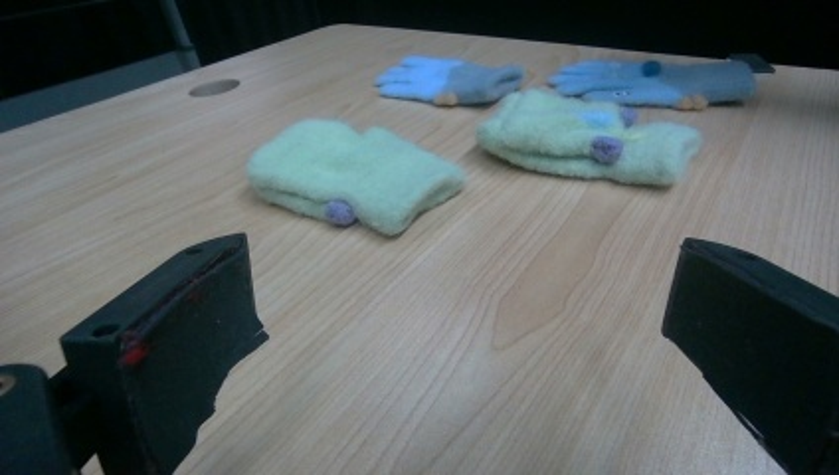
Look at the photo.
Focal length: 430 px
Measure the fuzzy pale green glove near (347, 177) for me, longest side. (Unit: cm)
11.5cm.
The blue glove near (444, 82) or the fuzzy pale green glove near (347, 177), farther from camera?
The blue glove.
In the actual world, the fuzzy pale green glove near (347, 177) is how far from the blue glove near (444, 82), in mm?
167mm.
